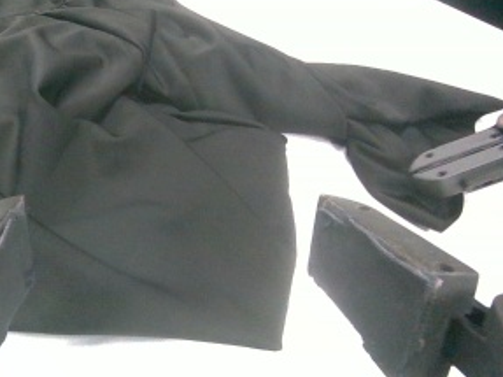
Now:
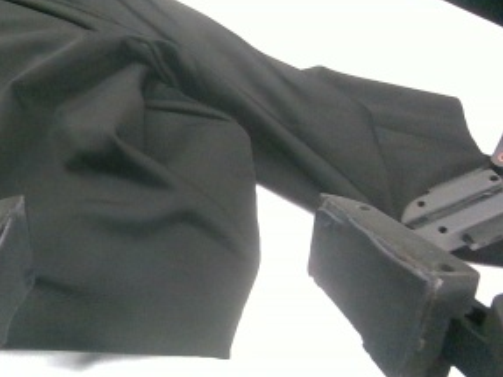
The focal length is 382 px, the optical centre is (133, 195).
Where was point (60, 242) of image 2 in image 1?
[103, 239]
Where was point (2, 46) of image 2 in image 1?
[46, 58]
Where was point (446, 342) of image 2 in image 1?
on the gripper
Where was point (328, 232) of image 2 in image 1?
on the gripper
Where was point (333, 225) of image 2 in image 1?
on the gripper
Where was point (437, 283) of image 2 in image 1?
on the gripper
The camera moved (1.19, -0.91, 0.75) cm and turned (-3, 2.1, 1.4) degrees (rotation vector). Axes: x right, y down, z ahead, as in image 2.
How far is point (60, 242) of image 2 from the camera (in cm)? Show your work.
Same point in image 1: (103, 239)
Lens distortion: small
Corrected for the turn = (103, 239) rotated by (3, -2.1, -1.4) degrees = (90, 220)
Shift in x = 90 - 60 = 30 px
Pixels from centre = 90 - 133 = -43 px
Depth = (focal length · move right - pixels from centre · move ahead) / shift = (382 · 1.19 - (-43) · 0.75) / 30 = (454.58 - (-32.25)) / 30 = 486.83 / 30 = 16.2 cm
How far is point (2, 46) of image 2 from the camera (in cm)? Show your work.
Same point in image 1: (46, 58)
Lens distortion: small
Corrected for the turn = (46, 58) rotated by (3, -2.1, -1.4) degrees = (26, 36)
Shift in x = 26 - 2 = 24 px
Pixels from centre = 26 - 133 = -107 px
Depth = (focal length · move right - pixels from centre · move ahead) / shift = (382 · 1.19 - (-107) · 0.75) / 24 = (454.58 - (-80.25)) / 24 = 534.83 / 24 = 22.3 cm
